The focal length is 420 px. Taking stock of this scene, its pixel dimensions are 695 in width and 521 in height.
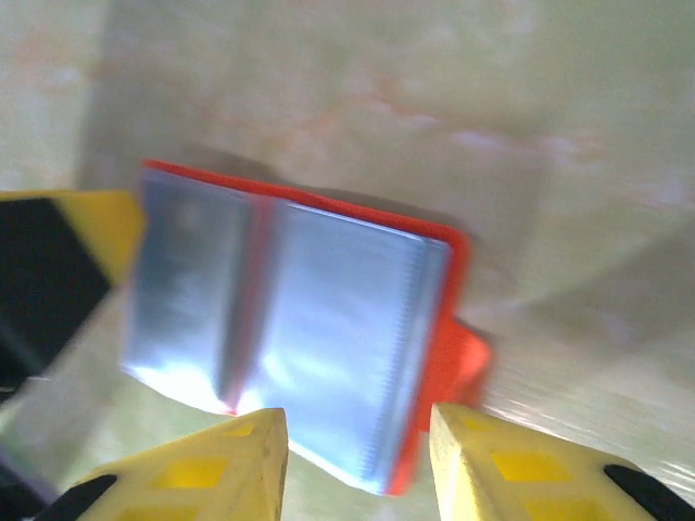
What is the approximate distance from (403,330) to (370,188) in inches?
2.03

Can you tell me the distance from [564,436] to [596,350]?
0.097 feet

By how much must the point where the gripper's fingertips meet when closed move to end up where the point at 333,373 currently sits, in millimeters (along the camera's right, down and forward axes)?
(-8, 5, 63)

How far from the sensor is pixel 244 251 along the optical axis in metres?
0.168

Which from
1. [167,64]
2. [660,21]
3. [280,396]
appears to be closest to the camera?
[660,21]

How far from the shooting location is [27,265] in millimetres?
126

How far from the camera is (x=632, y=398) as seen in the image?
119mm

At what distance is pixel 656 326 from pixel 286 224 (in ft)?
0.398

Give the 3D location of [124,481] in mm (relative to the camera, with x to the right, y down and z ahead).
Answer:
(-34, 33, 63)

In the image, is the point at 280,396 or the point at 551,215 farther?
the point at 280,396

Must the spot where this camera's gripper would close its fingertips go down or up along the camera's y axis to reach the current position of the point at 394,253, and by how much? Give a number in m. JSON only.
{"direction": "up", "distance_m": 0.039}

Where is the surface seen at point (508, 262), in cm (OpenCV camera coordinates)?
(4.9, 0.0, 13.2)

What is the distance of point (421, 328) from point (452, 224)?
0.036 meters

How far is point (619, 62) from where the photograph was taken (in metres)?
0.113

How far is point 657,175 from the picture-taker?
0.111 meters

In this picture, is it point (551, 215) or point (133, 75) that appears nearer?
point (551, 215)

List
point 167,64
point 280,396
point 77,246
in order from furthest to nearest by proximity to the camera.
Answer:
point 167,64
point 280,396
point 77,246

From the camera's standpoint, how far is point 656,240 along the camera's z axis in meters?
0.113

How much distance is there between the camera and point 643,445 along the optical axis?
0.390 ft

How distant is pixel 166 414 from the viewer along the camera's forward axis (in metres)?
0.223

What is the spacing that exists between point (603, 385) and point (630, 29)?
0.099m

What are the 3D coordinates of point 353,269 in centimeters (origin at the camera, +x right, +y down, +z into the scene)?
(0.1, 0.3, 14.7)

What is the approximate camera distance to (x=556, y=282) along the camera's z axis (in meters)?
0.126

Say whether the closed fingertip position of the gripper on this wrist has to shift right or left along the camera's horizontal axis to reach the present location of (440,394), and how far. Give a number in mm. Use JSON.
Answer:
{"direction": "right", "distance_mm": 29}

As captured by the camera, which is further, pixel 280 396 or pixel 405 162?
pixel 280 396

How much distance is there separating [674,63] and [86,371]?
12.24 inches

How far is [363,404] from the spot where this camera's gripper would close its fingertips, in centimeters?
6.0
